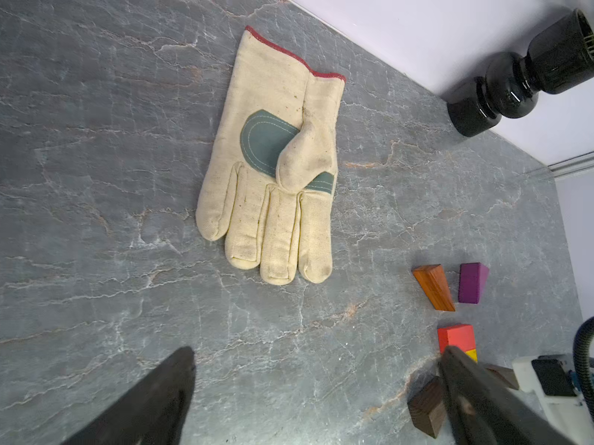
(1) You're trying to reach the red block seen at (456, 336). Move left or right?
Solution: Should be right.
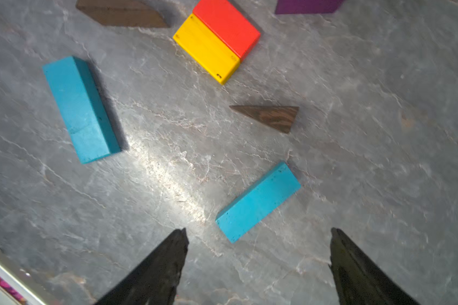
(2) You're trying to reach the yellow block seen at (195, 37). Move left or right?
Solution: Should be left.
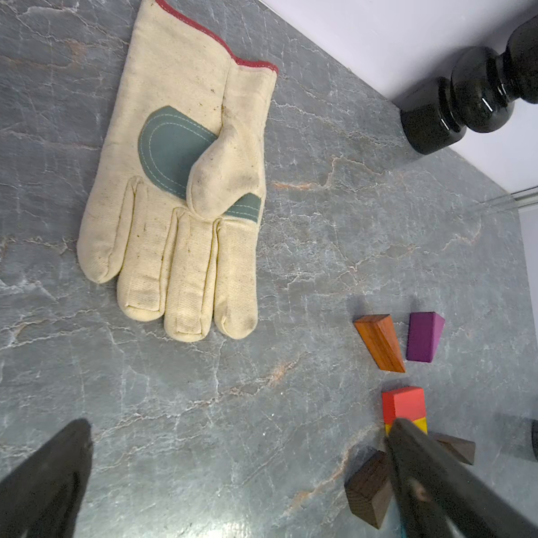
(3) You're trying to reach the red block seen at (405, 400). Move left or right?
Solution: Should be right.
